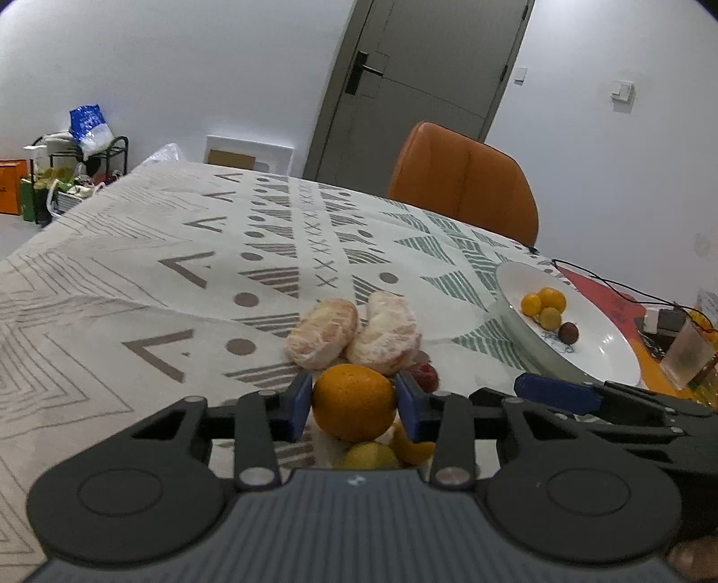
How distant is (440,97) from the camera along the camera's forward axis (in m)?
1.459

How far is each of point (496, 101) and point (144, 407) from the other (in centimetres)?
195.8

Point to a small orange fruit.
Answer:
(411, 446)

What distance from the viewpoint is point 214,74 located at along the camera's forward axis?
1242mm

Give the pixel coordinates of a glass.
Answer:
(686,358)

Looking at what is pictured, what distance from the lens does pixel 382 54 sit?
1.302 metres

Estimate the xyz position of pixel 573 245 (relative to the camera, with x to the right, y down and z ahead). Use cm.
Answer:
(78.9, -19.7, 101.5)

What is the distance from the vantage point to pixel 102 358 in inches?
5.81

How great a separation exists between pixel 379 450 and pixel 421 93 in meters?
1.747

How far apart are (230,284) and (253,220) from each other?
12.2cm

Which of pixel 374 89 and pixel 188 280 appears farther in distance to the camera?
pixel 374 89

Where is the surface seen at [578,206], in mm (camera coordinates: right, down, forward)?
(814, -340, 991)

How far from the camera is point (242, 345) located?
0.199m

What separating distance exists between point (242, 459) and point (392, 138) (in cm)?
175.3

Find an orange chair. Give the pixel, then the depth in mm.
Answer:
[462, 184], 814 mm

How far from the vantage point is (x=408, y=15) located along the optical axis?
1.182 meters

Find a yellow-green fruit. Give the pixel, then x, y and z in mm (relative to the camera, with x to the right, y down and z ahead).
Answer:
(371, 454), at (7, 68, 135)

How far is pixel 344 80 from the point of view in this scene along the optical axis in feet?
4.485

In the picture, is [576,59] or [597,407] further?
[576,59]

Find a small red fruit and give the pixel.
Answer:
[424, 374]

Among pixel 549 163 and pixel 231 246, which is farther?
pixel 549 163

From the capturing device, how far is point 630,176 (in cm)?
75.2
